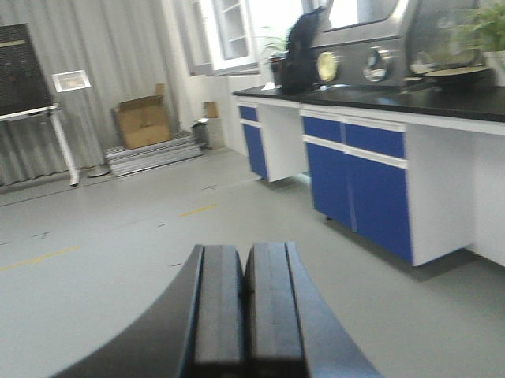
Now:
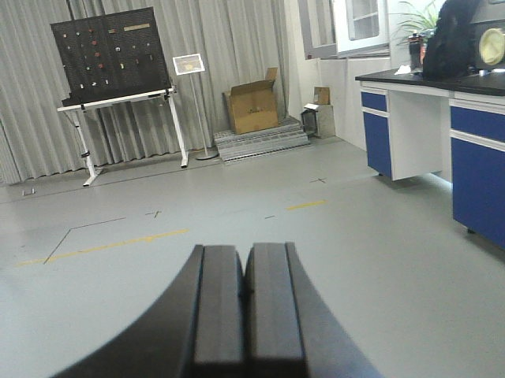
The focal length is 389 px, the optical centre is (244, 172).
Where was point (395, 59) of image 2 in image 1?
[265, 76]
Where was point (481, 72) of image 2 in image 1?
[322, 87]
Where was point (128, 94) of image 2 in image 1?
[5, 113]
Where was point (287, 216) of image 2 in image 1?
[178, 223]
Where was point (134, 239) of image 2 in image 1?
[20, 264]
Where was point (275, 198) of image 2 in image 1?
[168, 208]
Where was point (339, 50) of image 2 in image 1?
[215, 68]
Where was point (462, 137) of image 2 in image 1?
[313, 141]
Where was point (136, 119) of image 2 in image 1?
[17, 139]
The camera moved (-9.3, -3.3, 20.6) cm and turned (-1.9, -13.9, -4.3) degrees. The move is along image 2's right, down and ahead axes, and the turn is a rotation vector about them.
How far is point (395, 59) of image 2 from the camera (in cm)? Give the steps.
In image 1: (265, 76)
Lens distortion: small
With the camera's turn undone = (265, 76) rotated by (1.9, 13.9, 4.3) degrees = (372, 63)
Parallax in x = 372 − 395 = -23 px
Pixels from centre = 372 − 244 = 128 px
Depth = (focal length × move right − pixels from centre × move ahead) ÷ parallax = (389 × (-9.3) − 128 × 20.6) ÷ (-23) = (-3617.7 − 2636.8) ÷ (-23) = -6254.5 ÷ (-23) = 271.9 cm
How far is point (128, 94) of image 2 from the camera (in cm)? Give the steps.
In image 1: (5, 113)
Lens distortion: small
With the camera's turn undone = (5, 113) rotated by (1.9, 13.9, 4.3) degrees = (124, 94)
Parallax in x = 124 − 128 = -4 px, too small to triangulate
Estimated depth ≈ 394.7 cm
